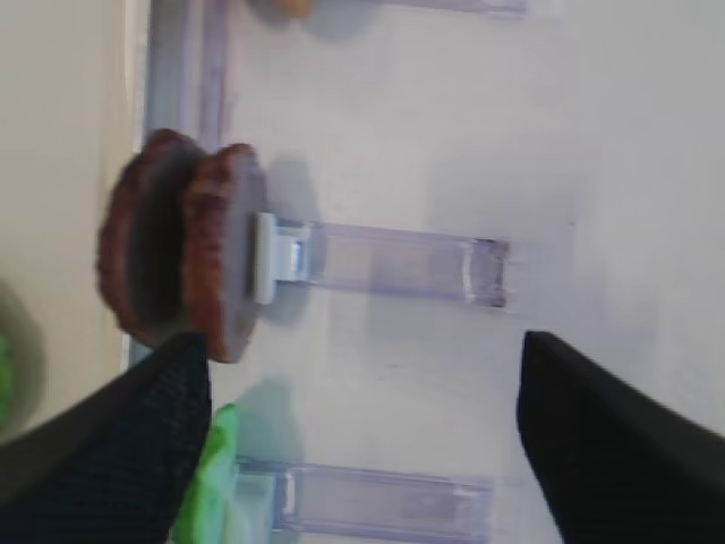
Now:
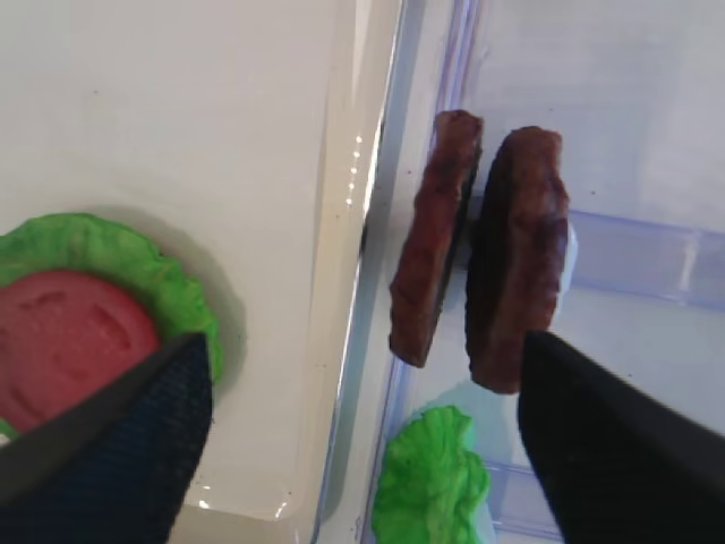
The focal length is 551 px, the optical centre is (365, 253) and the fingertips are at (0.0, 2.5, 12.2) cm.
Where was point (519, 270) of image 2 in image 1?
[191, 240]
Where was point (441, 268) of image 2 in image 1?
[125, 242]
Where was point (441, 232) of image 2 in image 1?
[124, 214]
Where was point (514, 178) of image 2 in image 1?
[197, 174]
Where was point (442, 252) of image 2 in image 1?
[125, 229]
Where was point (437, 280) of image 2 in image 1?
[123, 252]
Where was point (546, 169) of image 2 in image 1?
[219, 164]
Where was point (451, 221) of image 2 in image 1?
[134, 206]
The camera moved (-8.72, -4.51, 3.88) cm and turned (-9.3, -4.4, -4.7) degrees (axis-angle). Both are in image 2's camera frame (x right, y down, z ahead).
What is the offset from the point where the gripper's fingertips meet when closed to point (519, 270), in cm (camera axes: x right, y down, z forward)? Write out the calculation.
In image 1: (191, 240)
Lens distortion: small
With the camera's turn undone = (191, 240) rotated by (9.3, 4.4, 4.7) degrees = (239, 138)
Shift in x = 239 - 519 = -280 px
Pixels from centre = 239 - 365 = -126 px
Depth = (focal length * move right - pixels from centre * move ahead) / shift = (551 * (-8.72) - (-126) * 3.88) / (-280) = (-4804.72 - (-488.88)) / (-280) = -4315.84 / (-280) = 15.4 cm
Right of the camera = (x - centre x) * depth / focal length = (519 - 365) * 15.4 / 551 = 4.3 cm
Down from the camera = (y - centre y) * depth / focal length = (270 - 253) * 15.4 / 551 = 0.5 cm
From the fingertips = (right, down, depth) - fingertips = (4.3, 0.5, 15.4) - (0.0, 2.5, 12.2) = (4.3, -2.0, 3.2) cm
Would closing now pinch that exact spot? no
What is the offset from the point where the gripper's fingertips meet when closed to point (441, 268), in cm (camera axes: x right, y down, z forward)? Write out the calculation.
In image 1: (125, 242)
Lens distortion: small
With the camera's turn undone = (125, 242) rotated by (9.3, 4.4, 4.7) degrees = (175, 135)
Shift in x = 175 - 441 = -266 px
Pixels from centre = 175 - 365 = -190 px
Depth = (focal length * move right - pixels from centre * move ahead) / shift = (551 * (-8.72) - (-190) * 3.88) / (-266) = (-4804.72 - (-737.2)) / (-266) = -4067.52 / (-266) = 15.3 cm
Right of the camera = (x - centre x) * depth / focal length = (441 - 365) * 15.3 / 551 = 2.1 cm
Down from the camera = (y - centre y) * depth / focal length = (268 - 253) * 15.3 / 551 = 0.4 cm
From the fingertips = (right, down, depth) - fingertips = (2.1, 0.4, 15.3) - (0.0, 2.5, 12.2) = (2.1, -2.1, 3.1) cm
Would closing now pinch that exact spot? no
